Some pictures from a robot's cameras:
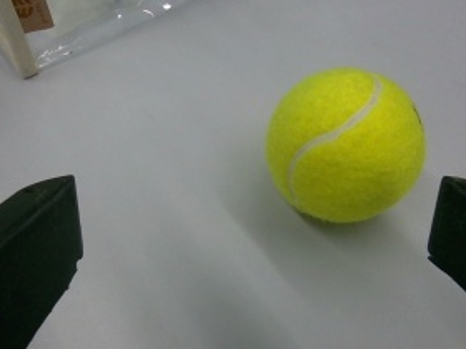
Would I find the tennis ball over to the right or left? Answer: right
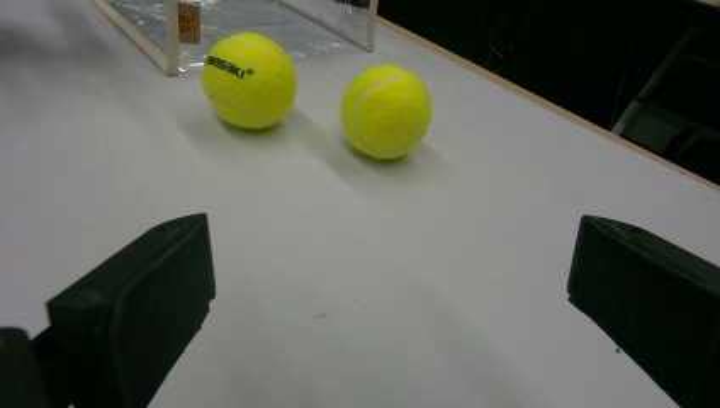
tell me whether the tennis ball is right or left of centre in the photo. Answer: left
